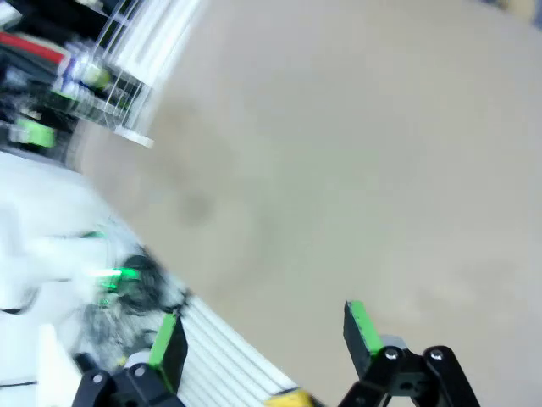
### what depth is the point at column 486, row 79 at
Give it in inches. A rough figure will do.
Close to 10 in.

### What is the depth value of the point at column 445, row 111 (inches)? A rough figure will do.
Roughly 11 in.

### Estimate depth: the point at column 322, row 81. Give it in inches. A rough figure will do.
15 in.

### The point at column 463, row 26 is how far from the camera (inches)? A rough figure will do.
About 10 in.

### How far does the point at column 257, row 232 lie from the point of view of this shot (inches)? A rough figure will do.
I'd estimate 18 in.

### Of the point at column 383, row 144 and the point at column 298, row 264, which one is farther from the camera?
The more distant is the point at column 298, row 264.

